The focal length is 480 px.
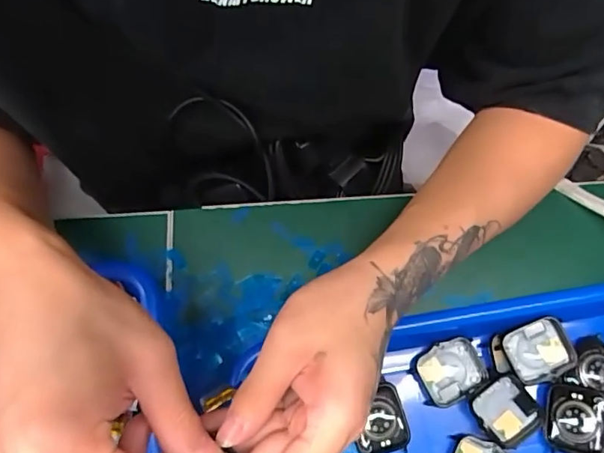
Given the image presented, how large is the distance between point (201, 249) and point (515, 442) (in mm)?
257

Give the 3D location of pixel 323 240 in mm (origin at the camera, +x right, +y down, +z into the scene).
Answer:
(16, 11, 368)

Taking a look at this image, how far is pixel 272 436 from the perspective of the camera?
23.1cm

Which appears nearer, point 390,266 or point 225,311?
point 390,266

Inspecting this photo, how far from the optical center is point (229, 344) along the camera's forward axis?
0.34m

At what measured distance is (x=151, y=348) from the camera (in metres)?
0.21

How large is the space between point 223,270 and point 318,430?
176mm

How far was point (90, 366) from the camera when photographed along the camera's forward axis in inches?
7.42

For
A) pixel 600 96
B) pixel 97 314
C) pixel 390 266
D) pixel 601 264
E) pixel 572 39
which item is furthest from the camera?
pixel 601 264

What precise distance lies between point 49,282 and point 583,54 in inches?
12.60

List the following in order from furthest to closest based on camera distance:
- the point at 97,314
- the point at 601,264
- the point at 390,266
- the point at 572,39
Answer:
the point at 601,264
the point at 572,39
the point at 390,266
the point at 97,314

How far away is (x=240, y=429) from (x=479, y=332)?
186 millimetres

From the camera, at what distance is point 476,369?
1.058 feet

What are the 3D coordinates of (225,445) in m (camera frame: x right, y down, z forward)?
(-0.036, 0.103, 0.226)

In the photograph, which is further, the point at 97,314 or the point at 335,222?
the point at 335,222

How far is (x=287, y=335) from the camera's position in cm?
23.1

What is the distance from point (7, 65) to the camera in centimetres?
26.9

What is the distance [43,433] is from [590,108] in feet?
1.18

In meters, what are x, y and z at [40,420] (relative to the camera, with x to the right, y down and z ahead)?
(-0.091, 0.068, 0.170)

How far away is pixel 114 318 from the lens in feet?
0.68

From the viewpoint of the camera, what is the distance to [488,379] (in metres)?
0.32

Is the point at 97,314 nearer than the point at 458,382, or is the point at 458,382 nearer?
the point at 97,314

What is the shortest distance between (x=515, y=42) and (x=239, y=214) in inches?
9.02
